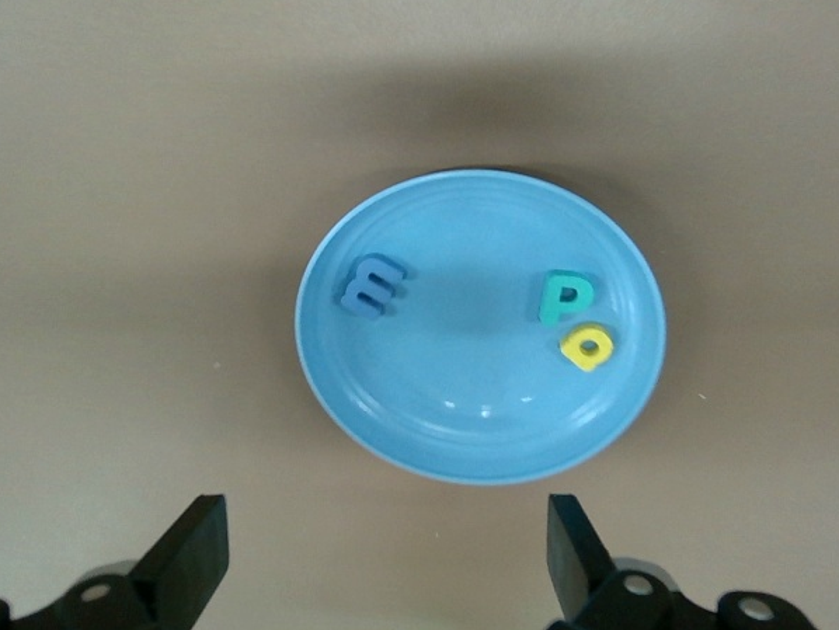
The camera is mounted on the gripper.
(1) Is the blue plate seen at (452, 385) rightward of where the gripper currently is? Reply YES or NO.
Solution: YES.
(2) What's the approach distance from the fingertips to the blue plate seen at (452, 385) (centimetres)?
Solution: Around 16.5 centimetres.
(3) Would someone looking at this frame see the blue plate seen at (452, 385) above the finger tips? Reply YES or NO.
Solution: YES.
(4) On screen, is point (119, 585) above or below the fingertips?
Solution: Below.
